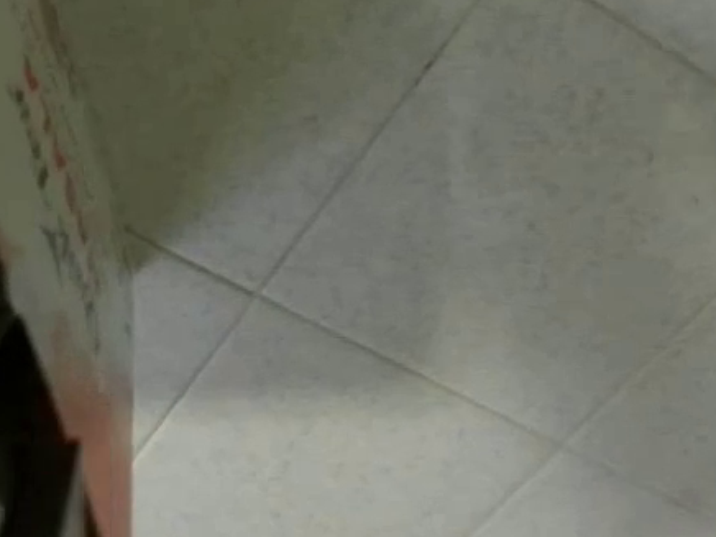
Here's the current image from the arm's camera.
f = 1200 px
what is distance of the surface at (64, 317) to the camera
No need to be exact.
I'd estimate 20 cm.
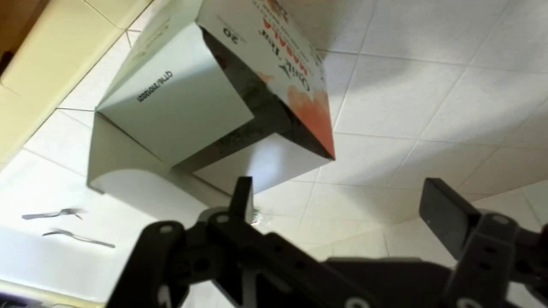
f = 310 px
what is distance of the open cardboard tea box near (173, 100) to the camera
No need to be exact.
I'd estimate 18 cm.
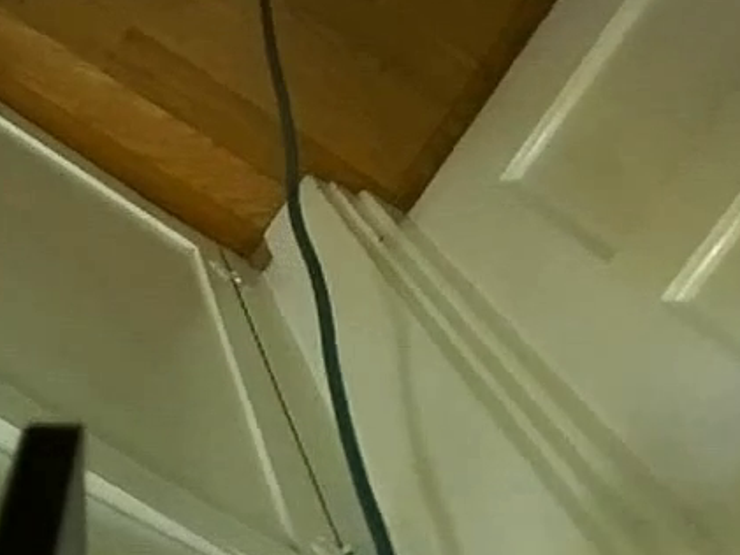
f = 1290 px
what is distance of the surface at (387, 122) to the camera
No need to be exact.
I'd estimate 144 cm.
